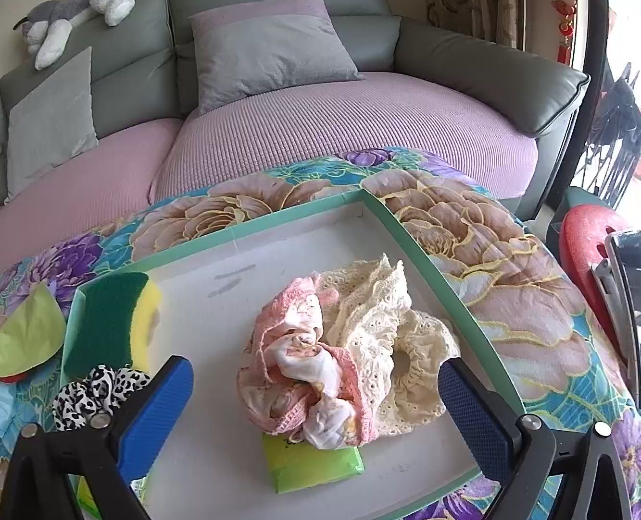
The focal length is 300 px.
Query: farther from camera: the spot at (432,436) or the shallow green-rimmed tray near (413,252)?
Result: shallow green-rimmed tray near (413,252)
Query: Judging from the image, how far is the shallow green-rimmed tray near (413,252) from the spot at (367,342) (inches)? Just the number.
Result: 3.6
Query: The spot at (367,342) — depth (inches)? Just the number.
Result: 5.8
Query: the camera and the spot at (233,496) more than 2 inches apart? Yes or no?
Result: yes
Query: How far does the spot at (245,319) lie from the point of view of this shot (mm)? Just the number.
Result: 211
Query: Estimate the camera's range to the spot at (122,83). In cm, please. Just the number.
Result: 64.0
